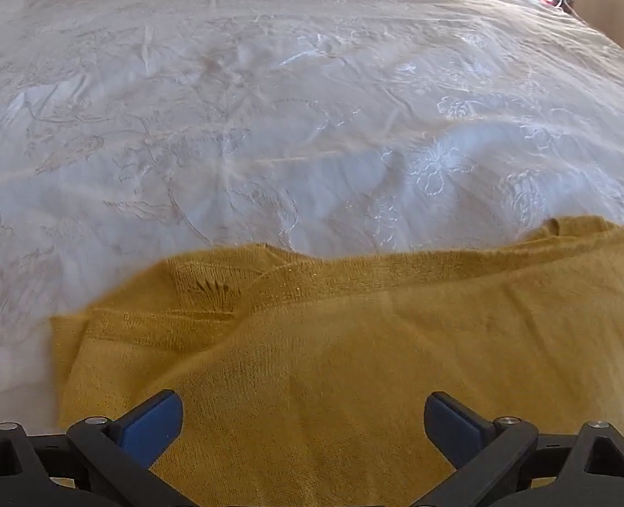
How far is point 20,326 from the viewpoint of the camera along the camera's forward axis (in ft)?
0.545

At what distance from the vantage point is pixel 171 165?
25.1 centimetres

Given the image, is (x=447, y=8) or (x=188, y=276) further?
(x=447, y=8)

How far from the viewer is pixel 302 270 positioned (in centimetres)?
20.3

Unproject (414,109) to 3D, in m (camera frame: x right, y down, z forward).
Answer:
(0.086, -0.123, 0.325)

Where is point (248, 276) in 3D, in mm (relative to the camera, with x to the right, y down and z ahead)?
(-31, 11, 198)

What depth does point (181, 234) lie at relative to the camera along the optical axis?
21.3 centimetres

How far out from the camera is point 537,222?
247 millimetres

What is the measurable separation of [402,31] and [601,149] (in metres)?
0.306

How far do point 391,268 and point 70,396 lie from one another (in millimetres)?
165

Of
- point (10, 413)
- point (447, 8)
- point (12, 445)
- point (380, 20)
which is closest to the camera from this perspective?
point (12, 445)

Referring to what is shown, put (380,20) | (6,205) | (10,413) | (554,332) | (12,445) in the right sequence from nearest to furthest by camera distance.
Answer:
(12,445)
(10,413)
(554,332)
(6,205)
(380,20)

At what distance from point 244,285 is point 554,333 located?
161 mm

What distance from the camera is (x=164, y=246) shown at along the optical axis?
0.682 feet

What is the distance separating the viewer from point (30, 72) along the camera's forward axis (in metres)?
0.378

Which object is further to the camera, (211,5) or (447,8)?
(447,8)

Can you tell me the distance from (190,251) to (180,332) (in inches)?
1.96

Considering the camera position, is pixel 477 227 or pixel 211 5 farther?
pixel 211 5

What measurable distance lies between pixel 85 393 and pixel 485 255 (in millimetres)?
215

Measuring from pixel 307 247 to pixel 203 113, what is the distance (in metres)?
0.155

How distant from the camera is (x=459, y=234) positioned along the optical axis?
23.5 centimetres

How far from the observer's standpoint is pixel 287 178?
0.248m

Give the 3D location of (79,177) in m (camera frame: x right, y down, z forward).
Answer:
(-0.152, -0.055, 0.237)
